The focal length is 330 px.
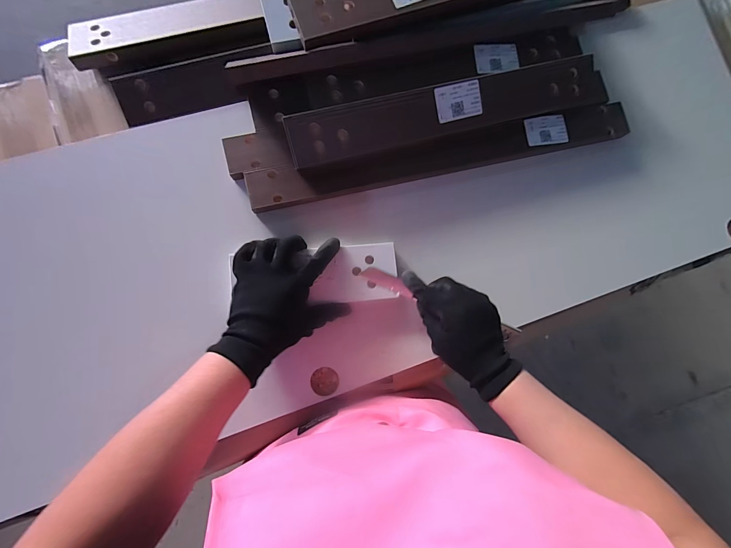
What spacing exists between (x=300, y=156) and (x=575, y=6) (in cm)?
42.5

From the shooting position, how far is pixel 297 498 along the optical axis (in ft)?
0.66

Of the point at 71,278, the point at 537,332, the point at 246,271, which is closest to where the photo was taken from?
the point at 246,271

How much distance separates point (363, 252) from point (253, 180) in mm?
160

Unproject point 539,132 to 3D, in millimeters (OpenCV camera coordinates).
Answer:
(236, -192, 448)

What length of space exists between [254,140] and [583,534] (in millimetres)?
462

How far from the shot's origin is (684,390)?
4.270 feet

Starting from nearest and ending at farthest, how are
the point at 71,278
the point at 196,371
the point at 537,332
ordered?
the point at 196,371, the point at 71,278, the point at 537,332

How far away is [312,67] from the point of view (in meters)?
0.39

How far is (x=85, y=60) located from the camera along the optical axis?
0.40m

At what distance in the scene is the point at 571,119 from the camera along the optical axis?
1.489ft

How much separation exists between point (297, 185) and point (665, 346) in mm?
1616

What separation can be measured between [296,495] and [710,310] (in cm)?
182.5

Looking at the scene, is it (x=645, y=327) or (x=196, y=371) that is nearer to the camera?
(x=196, y=371)

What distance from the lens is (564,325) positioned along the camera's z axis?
1.30 metres

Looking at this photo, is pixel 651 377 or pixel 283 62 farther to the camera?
pixel 651 377

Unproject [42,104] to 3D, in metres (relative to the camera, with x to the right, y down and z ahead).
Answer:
(-0.447, -0.234, 0.455)

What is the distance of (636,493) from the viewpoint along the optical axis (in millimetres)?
269

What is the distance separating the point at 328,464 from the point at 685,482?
176.9 cm

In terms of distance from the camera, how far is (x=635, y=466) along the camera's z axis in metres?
0.29

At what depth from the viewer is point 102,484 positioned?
21.6cm

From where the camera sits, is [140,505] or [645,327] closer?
[140,505]

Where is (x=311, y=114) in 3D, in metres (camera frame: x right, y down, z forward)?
(-0.062, -0.185, 0.381)
